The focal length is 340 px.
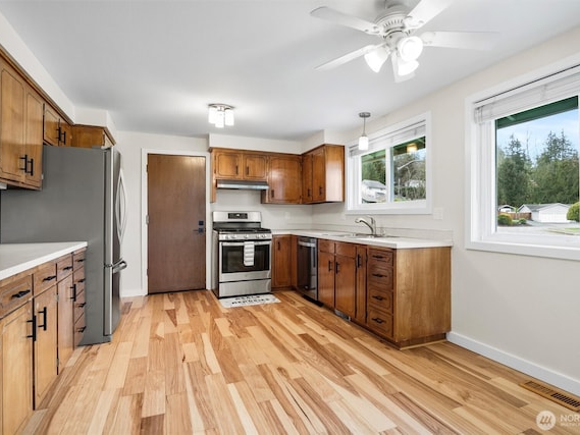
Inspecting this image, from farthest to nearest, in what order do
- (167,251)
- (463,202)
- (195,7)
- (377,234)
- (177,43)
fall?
(167,251) > (377,234) > (463,202) > (177,43) > (195,7)

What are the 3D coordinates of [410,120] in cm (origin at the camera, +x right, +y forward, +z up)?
(123, 346, 99)

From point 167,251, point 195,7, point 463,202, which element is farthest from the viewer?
point 167,251

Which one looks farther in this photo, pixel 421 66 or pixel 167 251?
pixel 167 251

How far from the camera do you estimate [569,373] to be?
210 centimetres

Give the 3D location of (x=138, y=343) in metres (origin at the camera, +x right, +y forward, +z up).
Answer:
(-1.29, 2.98, -1.08)

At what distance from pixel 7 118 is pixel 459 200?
3.32m

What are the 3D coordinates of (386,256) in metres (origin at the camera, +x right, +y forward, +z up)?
(0.82, 2.86, -0.33)

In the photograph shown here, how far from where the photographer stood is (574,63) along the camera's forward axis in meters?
2.09

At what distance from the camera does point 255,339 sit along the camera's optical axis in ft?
9.98

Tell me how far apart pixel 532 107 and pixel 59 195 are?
12.0 feet

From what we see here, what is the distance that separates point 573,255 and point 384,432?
158 centimetres

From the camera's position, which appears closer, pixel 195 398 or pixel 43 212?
pixel 195 398

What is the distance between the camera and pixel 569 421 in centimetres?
181

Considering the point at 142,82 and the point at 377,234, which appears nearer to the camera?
the point at 142,82

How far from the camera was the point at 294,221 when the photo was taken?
5615mm

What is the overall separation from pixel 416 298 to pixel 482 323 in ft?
1.72

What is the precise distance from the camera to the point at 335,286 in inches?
146

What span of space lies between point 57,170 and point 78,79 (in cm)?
81

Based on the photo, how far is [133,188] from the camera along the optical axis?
4.72 m

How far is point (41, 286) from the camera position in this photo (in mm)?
1956

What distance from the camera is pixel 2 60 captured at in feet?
7.11

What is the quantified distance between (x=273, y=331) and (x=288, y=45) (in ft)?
7.98
